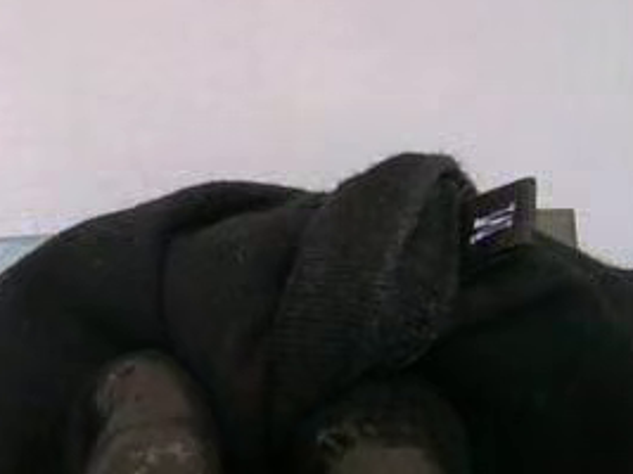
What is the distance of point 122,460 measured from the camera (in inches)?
2.77

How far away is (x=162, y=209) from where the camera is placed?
0.11 m

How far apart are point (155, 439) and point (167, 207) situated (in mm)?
43

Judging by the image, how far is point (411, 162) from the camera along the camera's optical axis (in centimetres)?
10.1

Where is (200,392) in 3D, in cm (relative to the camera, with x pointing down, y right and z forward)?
(1.4, -1.1, 8.7)

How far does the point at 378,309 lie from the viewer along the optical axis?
0.276 ft

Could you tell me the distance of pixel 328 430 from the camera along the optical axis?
0.08 m

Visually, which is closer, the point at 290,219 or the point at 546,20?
the point at 290,219

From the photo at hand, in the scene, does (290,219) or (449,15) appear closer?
(290,219)

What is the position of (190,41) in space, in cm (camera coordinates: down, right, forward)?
(-16.5, -10.8, 83.7)

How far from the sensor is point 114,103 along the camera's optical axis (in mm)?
815

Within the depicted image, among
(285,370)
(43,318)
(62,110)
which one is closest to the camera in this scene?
(285,370)

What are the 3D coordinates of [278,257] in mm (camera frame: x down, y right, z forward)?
(2, -4, 94)

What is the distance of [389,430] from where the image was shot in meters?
0.08

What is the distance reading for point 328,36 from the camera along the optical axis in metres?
0.89

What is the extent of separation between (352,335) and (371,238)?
0.034 feet

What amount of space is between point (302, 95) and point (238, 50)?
69mm

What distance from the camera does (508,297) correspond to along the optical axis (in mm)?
96

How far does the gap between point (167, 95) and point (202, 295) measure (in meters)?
0.75

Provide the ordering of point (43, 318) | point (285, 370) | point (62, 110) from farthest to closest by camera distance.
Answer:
1. point (62, 110)
2. point (43, 318)
3. point (285, 370)

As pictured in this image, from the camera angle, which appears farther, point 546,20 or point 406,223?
point 546,20

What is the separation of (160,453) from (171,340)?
1.14 inches

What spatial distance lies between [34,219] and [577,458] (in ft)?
2.48
